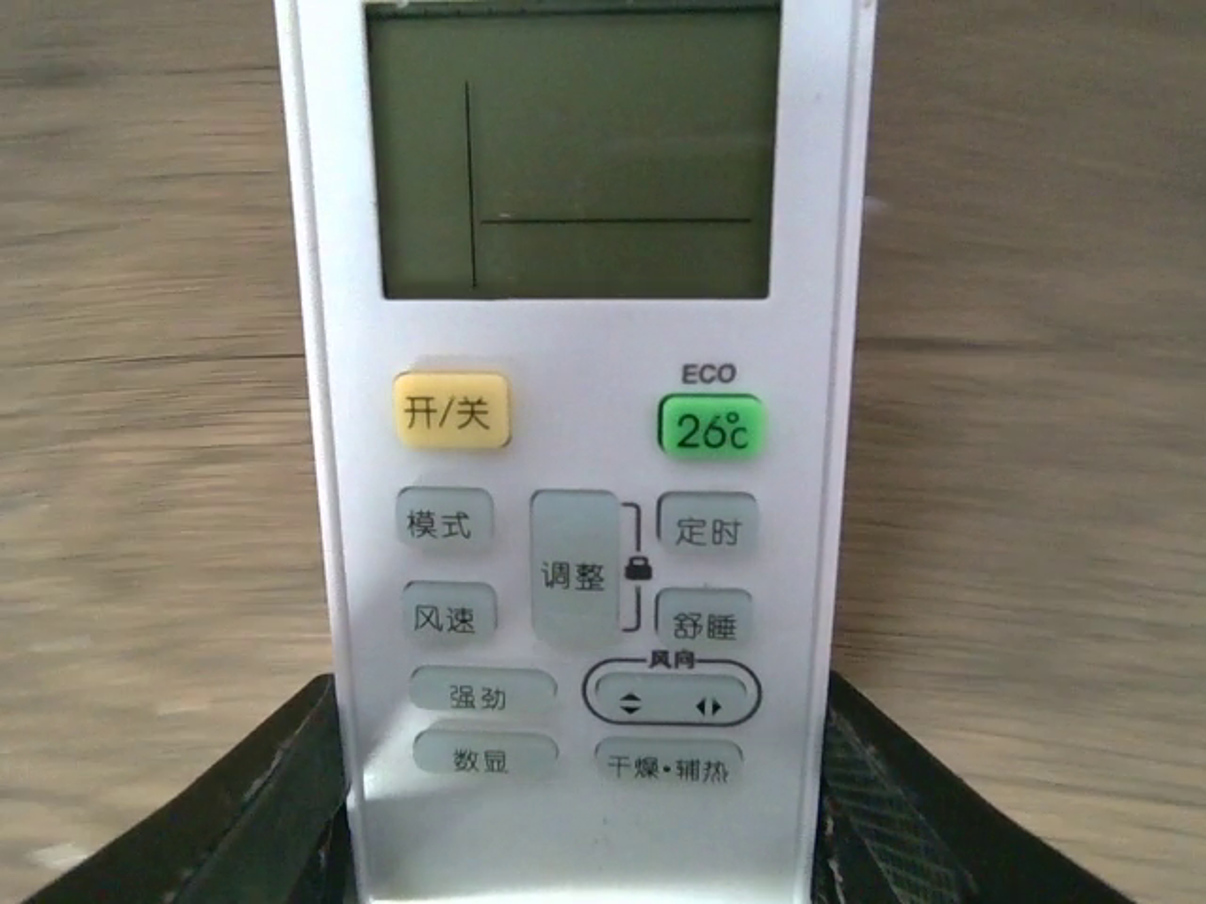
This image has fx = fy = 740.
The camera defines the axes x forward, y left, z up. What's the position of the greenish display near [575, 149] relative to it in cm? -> (6.8, 0.2, 2.8)
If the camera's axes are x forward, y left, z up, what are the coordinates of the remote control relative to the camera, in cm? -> (6.9, 0.2, 2.3)
